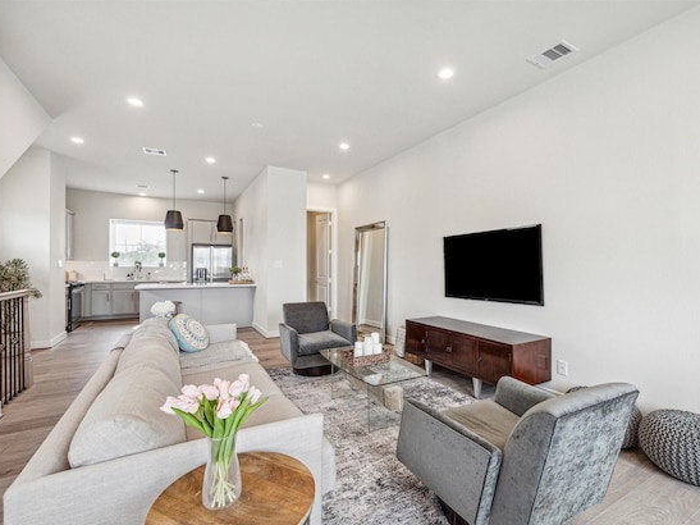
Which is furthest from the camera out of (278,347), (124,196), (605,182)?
(124,196)

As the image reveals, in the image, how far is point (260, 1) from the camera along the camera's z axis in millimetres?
2329

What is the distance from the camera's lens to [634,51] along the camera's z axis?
2.51m

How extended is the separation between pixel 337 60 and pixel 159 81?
173cm

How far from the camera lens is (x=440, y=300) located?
175 inches

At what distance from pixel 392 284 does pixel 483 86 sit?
3061 millimetres

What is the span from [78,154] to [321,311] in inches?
181

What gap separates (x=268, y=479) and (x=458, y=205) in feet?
12.2

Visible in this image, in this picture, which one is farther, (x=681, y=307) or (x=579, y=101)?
(x=579, y=101)

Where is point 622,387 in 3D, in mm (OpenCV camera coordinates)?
(1138, 520, 1339)

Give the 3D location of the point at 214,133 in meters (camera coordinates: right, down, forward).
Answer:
(-1.75, -1.68, 4.59)

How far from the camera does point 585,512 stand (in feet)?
5.63

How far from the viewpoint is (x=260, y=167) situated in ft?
19.9

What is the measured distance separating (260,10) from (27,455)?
11.3ft

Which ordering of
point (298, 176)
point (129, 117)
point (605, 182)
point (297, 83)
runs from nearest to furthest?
point (605, 182)
point (297, 83)
point (129, 117)
point (298, 176)

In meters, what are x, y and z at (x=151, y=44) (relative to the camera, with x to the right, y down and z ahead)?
(-1.54, -1.71, 2.80)

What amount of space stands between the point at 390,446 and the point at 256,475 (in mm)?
1465

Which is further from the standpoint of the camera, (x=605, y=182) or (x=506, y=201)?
(x=506, y=201)

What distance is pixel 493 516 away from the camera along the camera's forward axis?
1354mm

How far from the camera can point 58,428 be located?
4.55ft

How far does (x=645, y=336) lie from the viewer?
7.95 ft

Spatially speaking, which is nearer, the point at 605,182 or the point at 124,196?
the point at 605,182

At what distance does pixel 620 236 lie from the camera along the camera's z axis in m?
2.59
